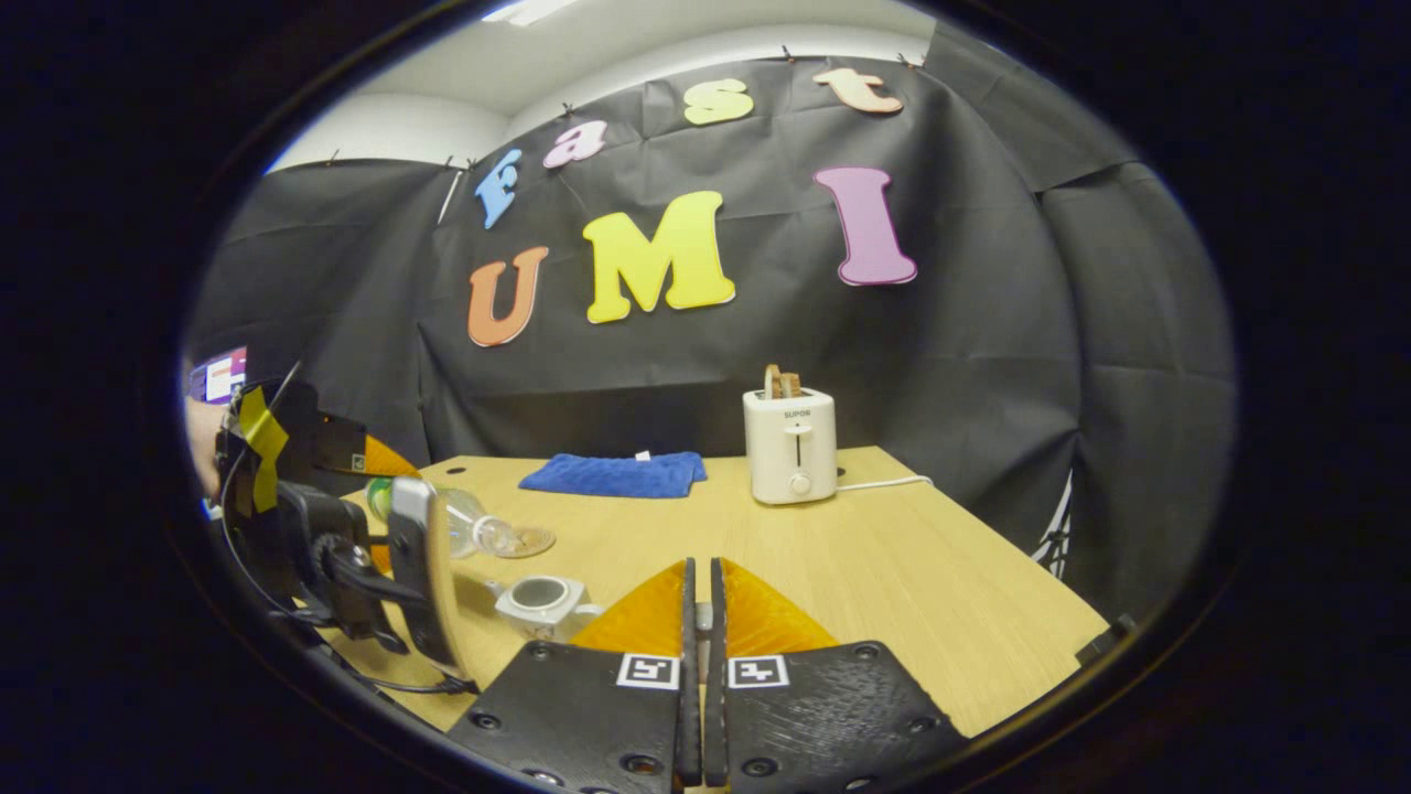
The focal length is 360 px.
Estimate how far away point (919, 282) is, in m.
0.562
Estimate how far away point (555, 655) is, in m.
0.067
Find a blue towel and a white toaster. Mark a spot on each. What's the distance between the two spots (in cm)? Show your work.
Blue towel: pixel (658, 478), depth ≈ 65.9 cm
White toaster: pixel (790, 431), depth ≈ 46.8 cm
Difference in the image plane ≈ 21.8 cm
Depth difference = 65.9 - 46.8 = 19.1 cm
Distance = sqrt(difference in the image plane^2 + depth difference^2) = sqrt(21.8^2 + 19.1^2) = 29.0 cm
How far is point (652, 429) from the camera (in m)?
0.826
